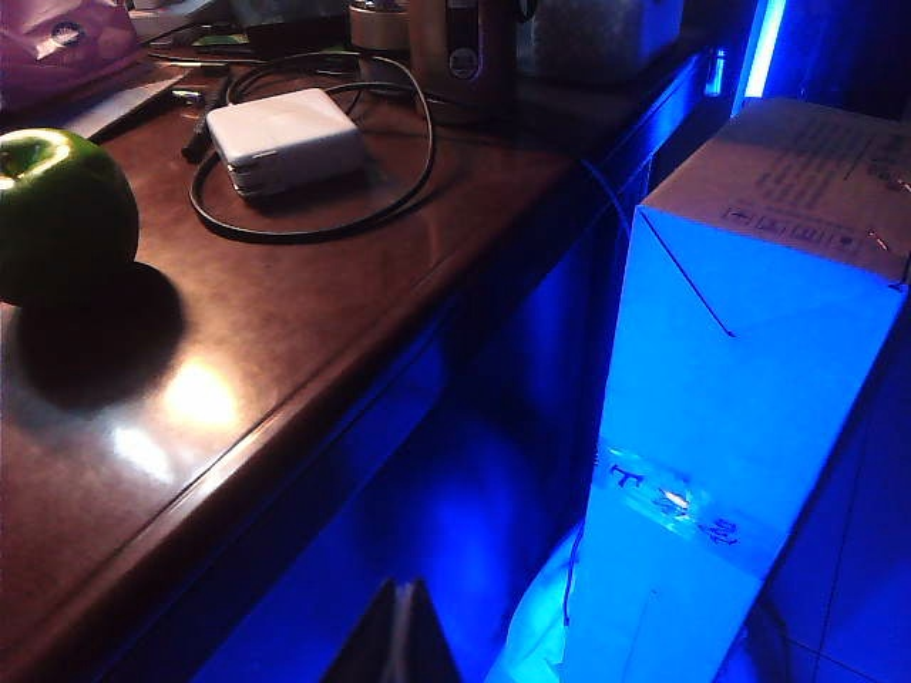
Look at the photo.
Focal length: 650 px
1. Would moving the gripper left in the camera's view bring it closer to the apple?
A: no B: yes
B
2. If a crop mistakenly cut the apple out of the photo, which half was kept, right or left?
A: right B: left
A
